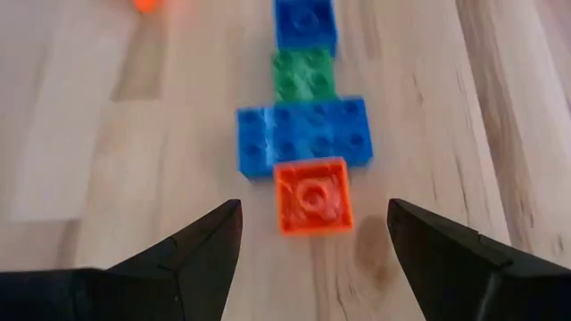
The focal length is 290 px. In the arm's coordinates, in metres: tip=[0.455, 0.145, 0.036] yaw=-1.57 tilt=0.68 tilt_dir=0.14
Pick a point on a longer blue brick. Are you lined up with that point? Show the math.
Longer blue brick: pixel (303, 134)
Where the gripper would land if lowered straight down: (320, 217)
Gap right in the picture ≈ -0.007 m
Gap up in the picture ≈ 0.039 m
Picture right, in the arm's axes = (cos(yaw), sin(yaw)) = (cos(-1.57), sin(-1.57)) = (0.001, -1.000)
Picture up, in the arm's axes = (-sin(yaw), cos(yaw)) = (1.000, 0.001)
Move = gap right · picture right + gap up · picture up = -0.007 · (0.001, -1.000) + 0.039 · (1.000, 0.001) = (0.039, 0.007) m
New position = tip + move = (0.455, 0.145) + (0.039, 0.007) = (0.494, 0.152) m
Length of the move = √(0.039² + 0.007²) = 0.040 m
Lined up (within 0.02 m)? 0.040 ≥ 0.02, so no
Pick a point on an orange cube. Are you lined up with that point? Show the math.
Orange cube: pixel (311, 196)
Where the gripper would land if lowered straight down: (320, 217)
Gap right in the picture ≈ -0.004 m
Gap up in the picture ≈ 0.009 m
Picture right, in the arm's axes = (cos(yaw), sin(yaw)) = (cos(-1.57), sin(-1.57)) = (0.001, -1.000)
Picture up, in the arm's axes = (-sin(yaw), cos(yaw)) = (1.000, 0.001)
Move = gap right · picture right + gap up · picture up = -0.004 · (0.001, -1.000) + 0.009 · (1.000, 0.001) = (0.009, 0.004) m
New position = tip + move = (0.455, 0.145) + (0.009, 0.004) = (0.464, 0.149) m
Length of the move = √(0.009² + 0.004²) = 0.010 m
Lined up (within 0.02 m)? 0.010 < 0.02, so yes
